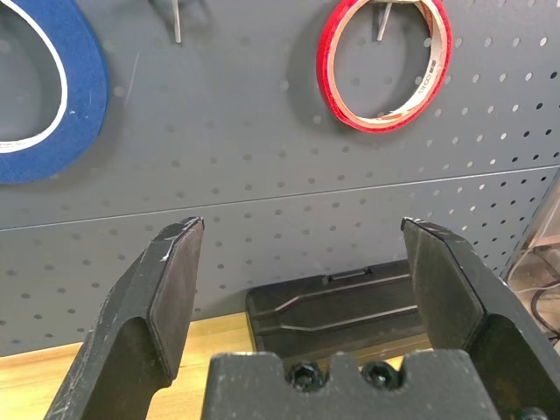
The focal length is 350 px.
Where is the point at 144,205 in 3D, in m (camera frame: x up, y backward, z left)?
(0.003, -0.239, 0.092)

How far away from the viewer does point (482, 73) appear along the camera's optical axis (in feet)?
0.827

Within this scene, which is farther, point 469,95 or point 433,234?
point 469,95

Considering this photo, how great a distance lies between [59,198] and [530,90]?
355 millimetres

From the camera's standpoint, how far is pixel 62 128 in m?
0.189

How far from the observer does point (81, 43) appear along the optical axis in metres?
0.171

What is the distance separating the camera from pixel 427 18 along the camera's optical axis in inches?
8.40

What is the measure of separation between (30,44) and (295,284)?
0.247 m

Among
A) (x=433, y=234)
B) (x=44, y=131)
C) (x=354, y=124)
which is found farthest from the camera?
(x=354, y=124)

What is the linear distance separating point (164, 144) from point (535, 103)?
0.292 m

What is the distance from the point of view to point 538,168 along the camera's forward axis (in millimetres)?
321

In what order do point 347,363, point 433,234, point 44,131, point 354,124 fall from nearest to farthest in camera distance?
point 347,363 → point 433,234 → point 44,131 → point 354,124

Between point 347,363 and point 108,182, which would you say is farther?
point 108,182

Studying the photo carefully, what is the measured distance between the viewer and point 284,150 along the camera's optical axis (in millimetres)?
244

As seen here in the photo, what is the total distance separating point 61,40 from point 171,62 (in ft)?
0.177

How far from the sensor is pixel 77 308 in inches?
10.63

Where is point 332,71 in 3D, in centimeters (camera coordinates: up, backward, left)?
(8.4, -20.9, -3.3)

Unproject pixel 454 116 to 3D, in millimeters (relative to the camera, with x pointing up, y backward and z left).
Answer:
(71, -265, -137)

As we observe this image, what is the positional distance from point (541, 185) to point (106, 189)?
38.5cm

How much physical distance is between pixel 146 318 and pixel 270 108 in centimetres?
17.8

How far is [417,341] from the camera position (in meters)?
0.276

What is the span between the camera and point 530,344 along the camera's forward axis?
0.224ft

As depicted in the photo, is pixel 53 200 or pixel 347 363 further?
pixel 53 200
